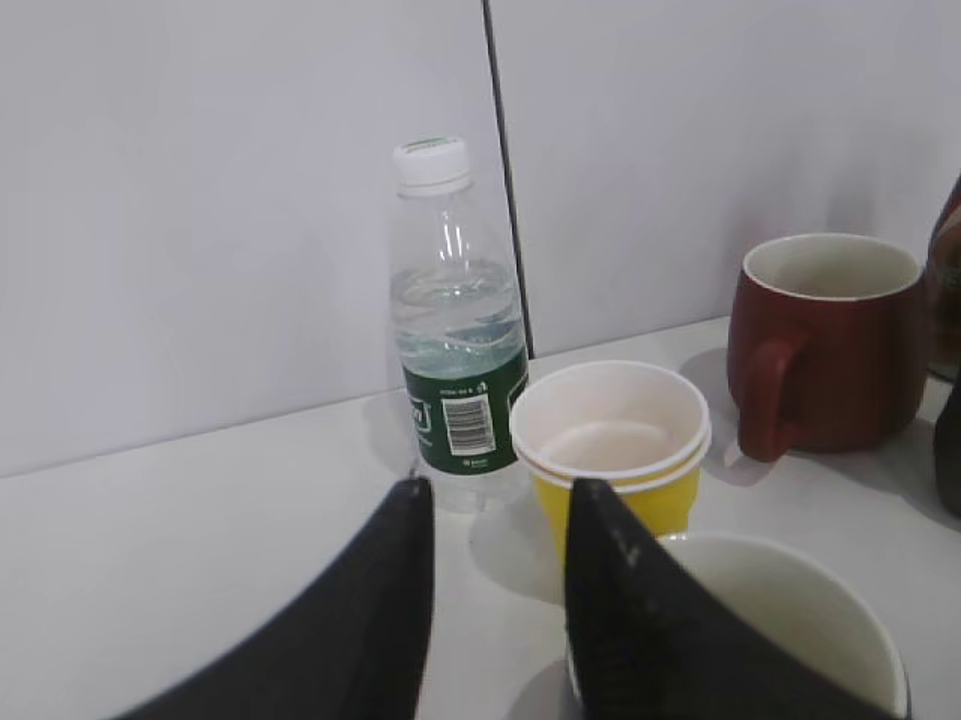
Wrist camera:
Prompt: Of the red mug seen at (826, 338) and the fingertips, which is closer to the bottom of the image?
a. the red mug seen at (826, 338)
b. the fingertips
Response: b

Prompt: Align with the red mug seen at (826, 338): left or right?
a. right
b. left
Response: a

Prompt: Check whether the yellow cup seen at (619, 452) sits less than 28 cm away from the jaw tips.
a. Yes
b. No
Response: a

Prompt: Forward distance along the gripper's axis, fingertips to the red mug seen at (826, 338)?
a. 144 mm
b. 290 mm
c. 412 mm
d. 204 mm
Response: d

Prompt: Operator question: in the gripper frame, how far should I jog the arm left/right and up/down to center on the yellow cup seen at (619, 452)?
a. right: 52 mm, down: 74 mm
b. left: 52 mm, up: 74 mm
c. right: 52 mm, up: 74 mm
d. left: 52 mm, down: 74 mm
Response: a

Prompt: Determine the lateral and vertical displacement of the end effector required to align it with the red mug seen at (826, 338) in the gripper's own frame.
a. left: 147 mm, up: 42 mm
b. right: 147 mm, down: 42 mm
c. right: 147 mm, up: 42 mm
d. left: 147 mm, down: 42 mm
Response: b

